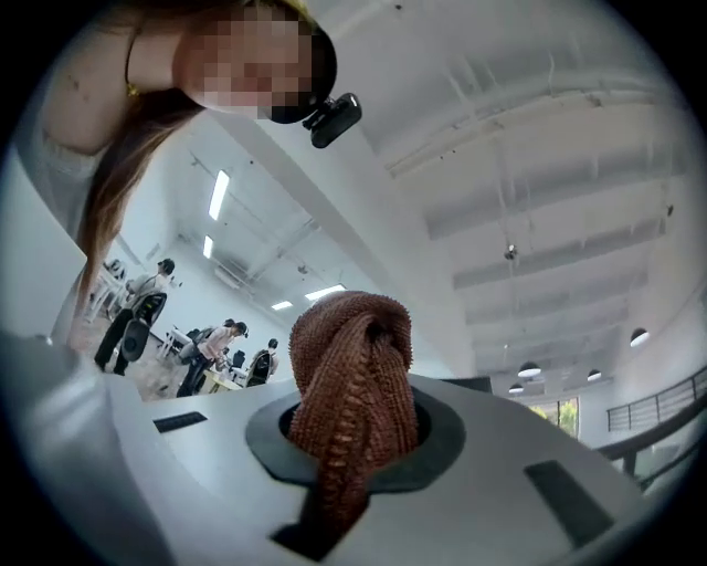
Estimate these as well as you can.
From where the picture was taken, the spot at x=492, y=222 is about 82.3 in away.
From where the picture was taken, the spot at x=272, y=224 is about 134.1 in away.
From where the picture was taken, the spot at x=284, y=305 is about 202.5 in away.
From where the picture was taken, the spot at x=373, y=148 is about 70.0 in away.
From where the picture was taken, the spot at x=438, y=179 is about 76.0 in away.
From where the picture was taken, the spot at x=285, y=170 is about 38.2 in away.
